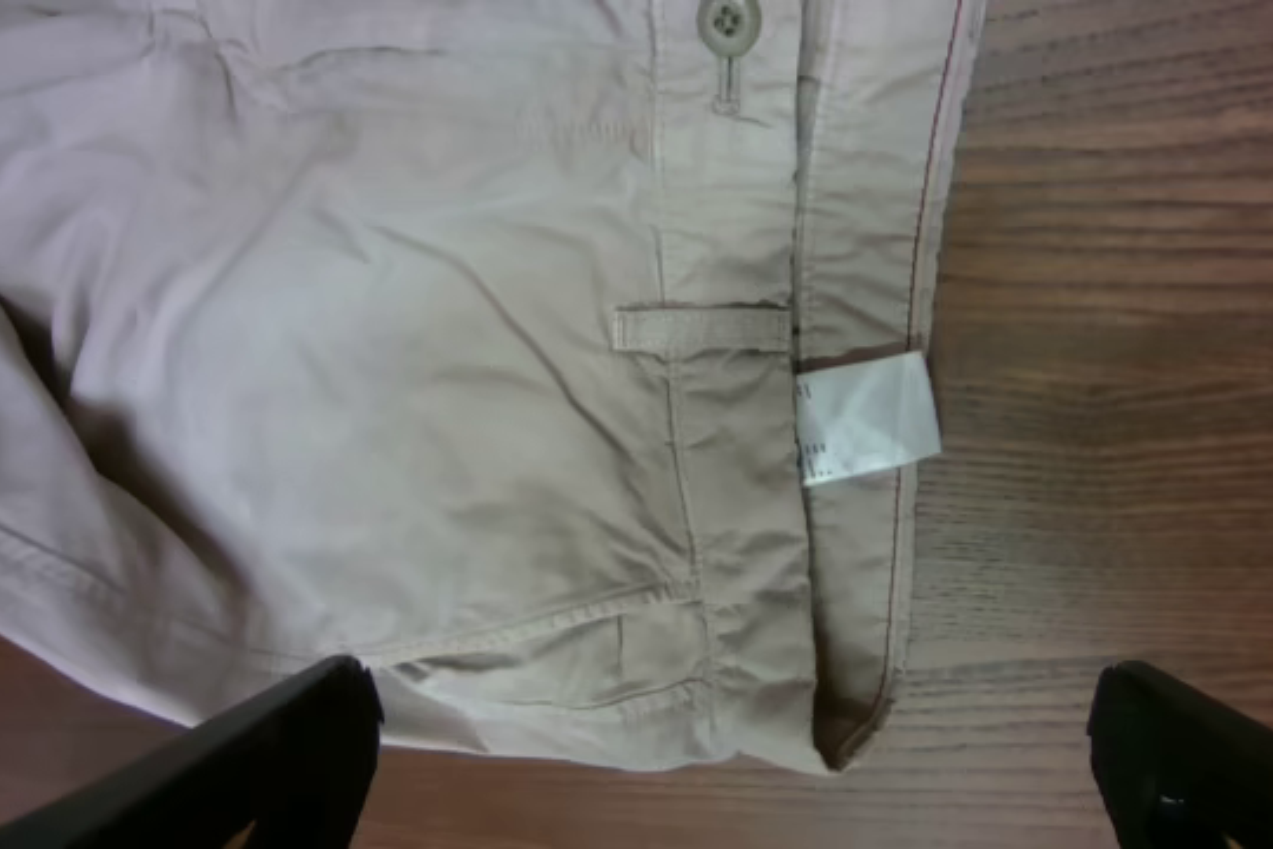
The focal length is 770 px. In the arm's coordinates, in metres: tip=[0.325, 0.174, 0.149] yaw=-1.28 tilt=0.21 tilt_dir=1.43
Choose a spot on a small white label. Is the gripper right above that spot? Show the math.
Small white label: pixel (868, 423)
Spot straight below the gripper: (834, 367)
Gap right in the image ≈ 0.011 m
Gap up in the image ≈ -0.018 m
Image right, in the arm's axes = (cos(yaw), sin(yaw)) = (cos(-1.28), sin(-1.28)) = (0.287, -0.958)
Image up, in the arm's axes = (-sin(yaw), cos(yaw)) = (0.958, 0.287)
Move = gap right × image right + gap up × image up = 0.011 × (0.287, -0.958) + (-0.018) × (0.958, 0.287) = (-0.014, -0.016) m
New position = tip + move = (0.325, 0.174) + (-0.014, -0.016) = (0.311, 0.158) m
Length of the move = √((-0.014)² + (-0.016)²) = 0.021 m
Lined up (within 0.02 m)? 0.021 ≥ 0.02, so no
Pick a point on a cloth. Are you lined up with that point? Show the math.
Cloth: pixel (423, 284)
Spot straight below the gripper: (834, 367)
Gap right in the image ≈ -0.143 m
Gap up in the image ≈ 0.020 m
Image right, in the arm's axes = (cos(yaw), sin(yaw)) = (cos(-1.28), sin(-1.28)) = (0.287, -0.958)
Image up, in the arm's axes = (-sin(yaw), cos(yaw)) = (0.958, 0.287)
Move = gap right × image right + gap up × image up = -0.143 × (0.287, -0.958) + 0.020 × (0.958, 0.287) = (-0.022, 0.143) m
New position = tip + move = (0.325, 0.174) + (-0.022, 0.143) = (0.303, 0.317) m
Length of the move = √((-0.022)² + 0.143²) = 0.145 m
Lined up (within 0.02 m)? 0.145 ≥ 0.02, so no
